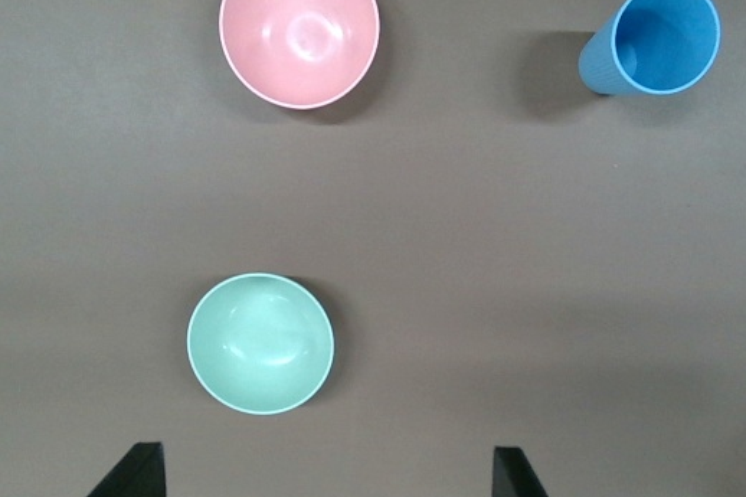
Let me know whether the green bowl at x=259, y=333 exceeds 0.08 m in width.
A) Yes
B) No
A
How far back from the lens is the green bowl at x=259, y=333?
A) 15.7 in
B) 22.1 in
B
